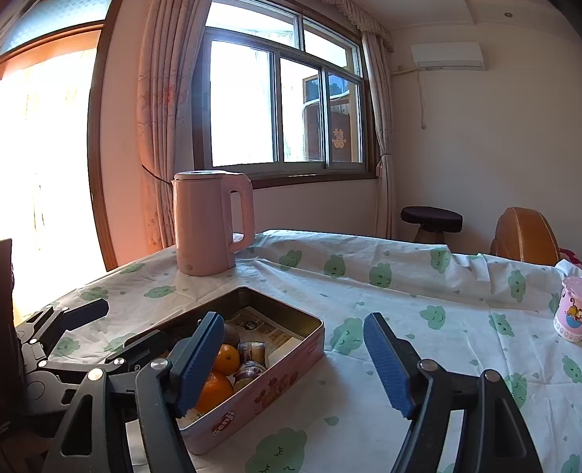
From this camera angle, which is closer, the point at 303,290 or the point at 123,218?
the point at 303,290

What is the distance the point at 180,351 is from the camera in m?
0.083

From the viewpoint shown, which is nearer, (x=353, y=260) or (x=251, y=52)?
(x=353, y=260)

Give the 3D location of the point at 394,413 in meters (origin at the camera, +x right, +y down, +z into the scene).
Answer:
(0.099, 0.167, 0.167)

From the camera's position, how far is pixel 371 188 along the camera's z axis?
7.452ft

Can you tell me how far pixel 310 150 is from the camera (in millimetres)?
1826

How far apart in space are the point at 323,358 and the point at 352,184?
1.970 meters

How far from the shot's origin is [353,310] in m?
0.344

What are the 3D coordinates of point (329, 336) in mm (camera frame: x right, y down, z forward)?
(51, 131, 292)

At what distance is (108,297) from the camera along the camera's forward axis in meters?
0.357

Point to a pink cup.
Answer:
(577,313)

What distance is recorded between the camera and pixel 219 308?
0.317 metres

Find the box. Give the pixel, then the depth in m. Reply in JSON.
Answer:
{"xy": [273, 390], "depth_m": 0.193}

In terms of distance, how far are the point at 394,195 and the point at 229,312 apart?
2307mm

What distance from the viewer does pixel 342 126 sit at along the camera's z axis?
2.040 meters

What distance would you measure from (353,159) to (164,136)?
1.817 m

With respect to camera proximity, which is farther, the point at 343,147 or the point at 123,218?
the point at 343,147

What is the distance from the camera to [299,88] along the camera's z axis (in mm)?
1620

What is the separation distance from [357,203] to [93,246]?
2.045 meters
